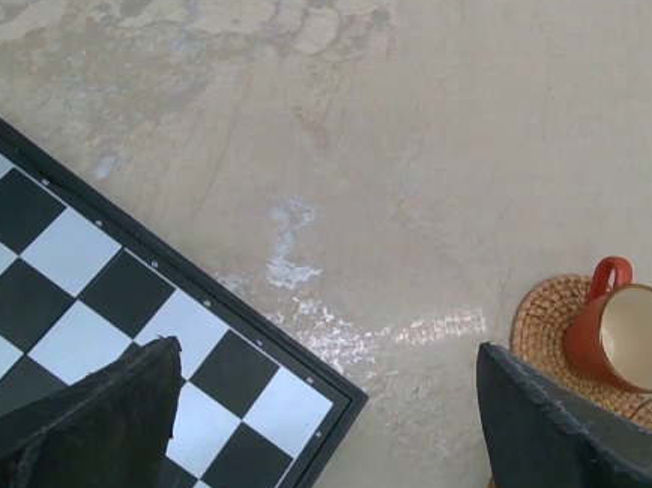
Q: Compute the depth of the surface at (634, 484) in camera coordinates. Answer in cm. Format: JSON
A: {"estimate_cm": 6.5}
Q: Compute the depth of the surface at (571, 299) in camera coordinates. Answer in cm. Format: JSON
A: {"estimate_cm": 39.1}
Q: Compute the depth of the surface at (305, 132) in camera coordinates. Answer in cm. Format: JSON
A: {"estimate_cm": 38.8}
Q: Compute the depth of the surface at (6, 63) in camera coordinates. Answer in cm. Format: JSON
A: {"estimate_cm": 35.7}
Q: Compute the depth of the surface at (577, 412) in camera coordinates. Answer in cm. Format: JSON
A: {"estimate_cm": 9.4}
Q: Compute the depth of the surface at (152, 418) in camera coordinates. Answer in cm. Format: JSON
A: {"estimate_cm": 12.8}
